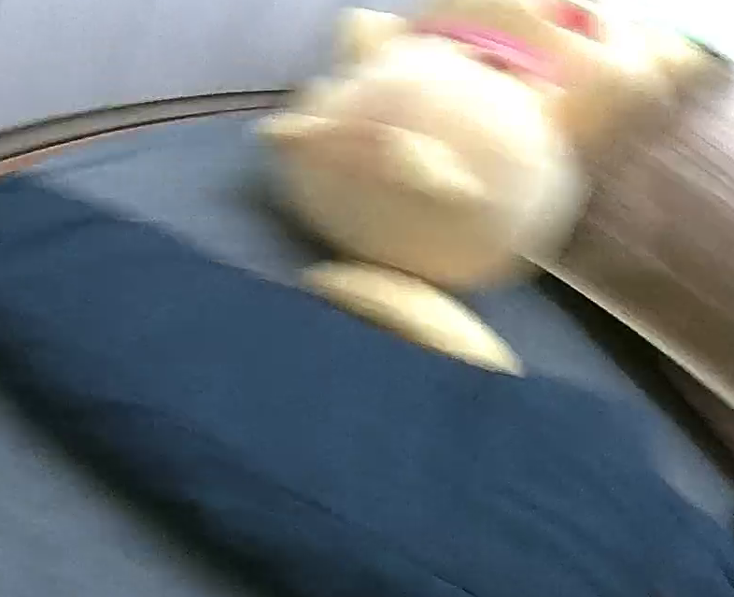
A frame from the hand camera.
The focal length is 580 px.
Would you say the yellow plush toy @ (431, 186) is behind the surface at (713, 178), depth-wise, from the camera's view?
No
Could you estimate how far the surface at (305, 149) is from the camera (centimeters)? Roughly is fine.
Approx. 37 cm
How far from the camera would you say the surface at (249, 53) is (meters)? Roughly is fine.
Approx. 1.52 m
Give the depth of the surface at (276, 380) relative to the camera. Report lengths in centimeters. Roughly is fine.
Approx. 22 cm
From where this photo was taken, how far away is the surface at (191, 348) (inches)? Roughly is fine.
Approx. 8 in
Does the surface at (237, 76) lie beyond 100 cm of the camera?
Yes
